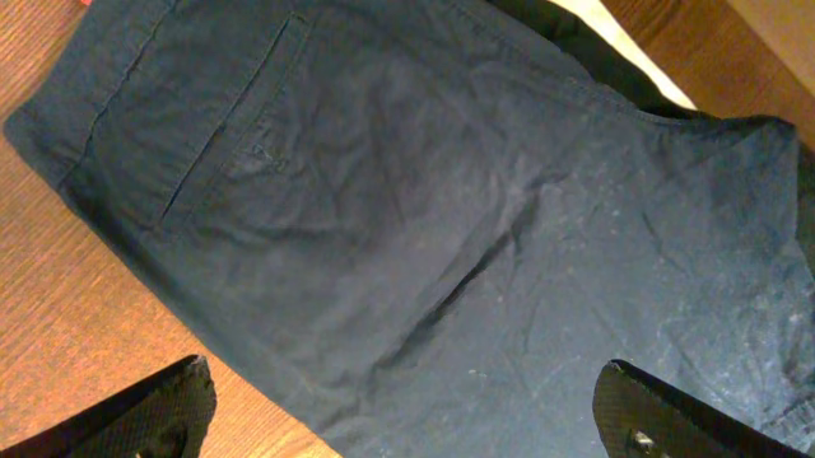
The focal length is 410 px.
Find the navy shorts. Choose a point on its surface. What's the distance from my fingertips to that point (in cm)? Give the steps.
Where the fingertips would meet: at (402, 379), depth ≈ 9.5 cm
Navy shorts: at (420, 229), depth ≈ 25.7 cm
Forward = object depth − fingertip depth = 25.7 − 9.5 = 16.2 cm
Right of the fingertips ≈ 1.1 cm
Down from the fingertips ≈ -3.3 cm
Straight-line distance = √(forward² + right² + down²) = √(16.2² + 1.1² + (-3.3)²) = 16.6 cm
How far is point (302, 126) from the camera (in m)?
0.245
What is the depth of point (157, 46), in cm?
23.4
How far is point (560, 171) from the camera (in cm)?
25.9
